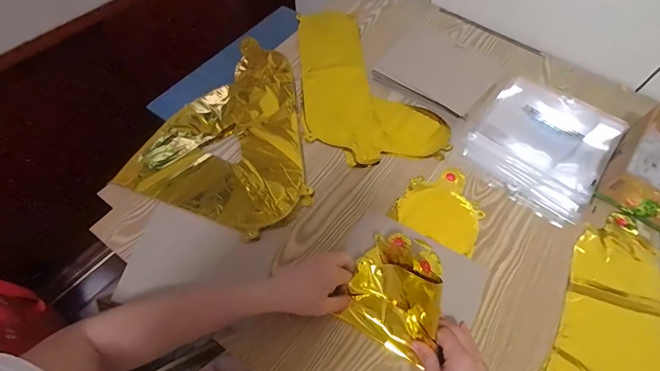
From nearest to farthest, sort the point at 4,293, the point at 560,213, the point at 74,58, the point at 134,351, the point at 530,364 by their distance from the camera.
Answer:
the point at 134,351 < the point at 530,364 < the point at 560,213 < the point at 74,58 < the point at 4,293

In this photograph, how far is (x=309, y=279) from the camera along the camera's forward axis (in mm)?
410

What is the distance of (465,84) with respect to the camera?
2.206ft

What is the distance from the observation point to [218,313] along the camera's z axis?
0.398 m

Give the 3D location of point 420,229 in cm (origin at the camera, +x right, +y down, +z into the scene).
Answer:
(13.5, 6.6, 52.7)

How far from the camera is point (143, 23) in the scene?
2.950ft

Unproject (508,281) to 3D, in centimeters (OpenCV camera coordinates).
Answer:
(25.0, 13.5, 49.2)

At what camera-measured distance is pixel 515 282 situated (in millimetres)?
492

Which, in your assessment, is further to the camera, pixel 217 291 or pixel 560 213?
pixel 560 213

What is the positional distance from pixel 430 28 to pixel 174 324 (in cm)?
73.3

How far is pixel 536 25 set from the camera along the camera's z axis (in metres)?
0.731

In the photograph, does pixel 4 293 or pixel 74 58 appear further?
pixel 4 293

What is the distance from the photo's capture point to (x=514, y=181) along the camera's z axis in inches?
22.27

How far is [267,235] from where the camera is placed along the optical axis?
0.513m

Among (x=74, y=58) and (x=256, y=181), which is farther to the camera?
(x=74, y=58)

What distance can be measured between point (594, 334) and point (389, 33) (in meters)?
0.638

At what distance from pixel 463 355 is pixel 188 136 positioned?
0.514 m

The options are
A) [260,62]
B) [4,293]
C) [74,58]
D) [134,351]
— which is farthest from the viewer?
[4,293]

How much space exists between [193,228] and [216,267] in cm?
7.1

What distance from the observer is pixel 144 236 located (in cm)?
50.8

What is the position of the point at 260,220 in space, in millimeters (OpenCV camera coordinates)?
(-102, 52, 520)

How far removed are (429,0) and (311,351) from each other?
2.599 ft

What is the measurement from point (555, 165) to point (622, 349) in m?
0.291
